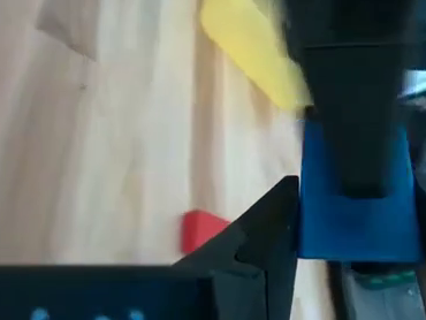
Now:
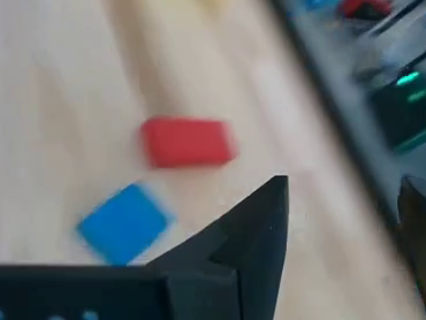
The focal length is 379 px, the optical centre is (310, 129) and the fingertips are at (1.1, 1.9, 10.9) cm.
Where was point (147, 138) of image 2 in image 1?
[186, 226]
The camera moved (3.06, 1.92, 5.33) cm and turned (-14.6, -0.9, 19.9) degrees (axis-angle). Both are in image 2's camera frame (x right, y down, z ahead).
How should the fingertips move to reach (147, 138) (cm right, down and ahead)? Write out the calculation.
In image 1: (186, 226)
Lens distortion: small
Corrected for the turn = (186, 226) rotated by (14.6, 0.9, -19.9) degrees = (220, 162)
Parallax in x = 220 − 147 = 73 px
Pixels from centre = 220 − 310 = -90 px
Depth = (focal length × move right − pixels from centre × move ahead) ÷ parallax = (379 × 3.06 − (-90) × 5.33) ÷ 73 = (1159.74 − (-479.7)) ÷ 73 = 1639.44 ÷ 73 = 22.5 cm
Right of the camera = (x − centre x) × depth ÷ focal length = (147 − 310) × 22.5 ÷ 379 = -9.7 cm
Down from the camera = (y − centre y) × depth ÷ focal length = (138 − 129) × 22.5 ÷ 379 = 0.5 cm
From the fingertips = (right, down, depth) − fingertips = (-9.7, 0.5, 22.5) − (1.1, 1.9, 10.9) = (-10.8, -1.4, 11.6) cm
If I closed now, would that point be between the fingertips? no
